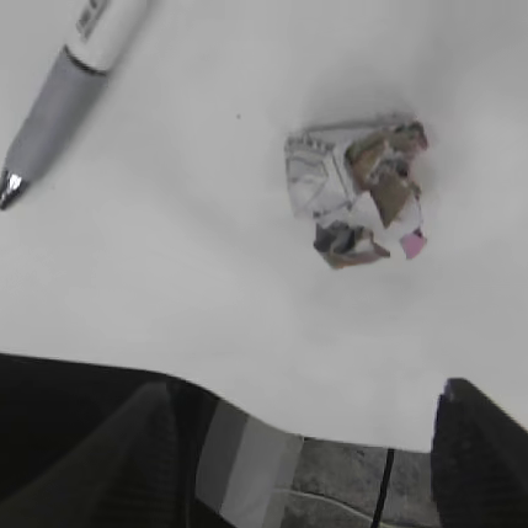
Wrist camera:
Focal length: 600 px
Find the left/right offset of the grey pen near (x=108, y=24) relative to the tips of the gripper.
Close to 1.7 in left.
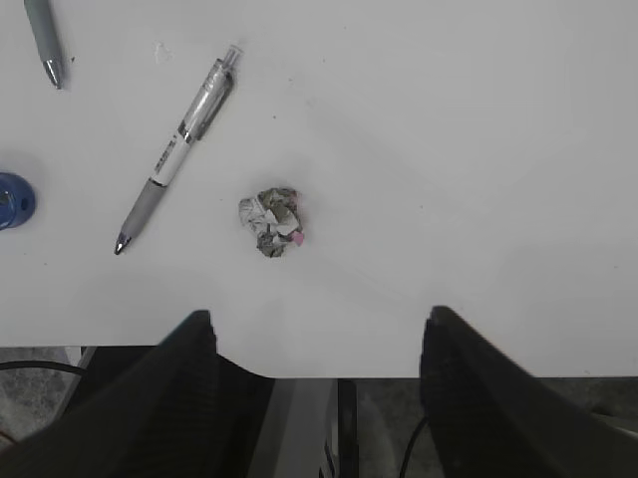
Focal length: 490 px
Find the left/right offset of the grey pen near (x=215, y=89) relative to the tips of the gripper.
Close to 2.2 in left.
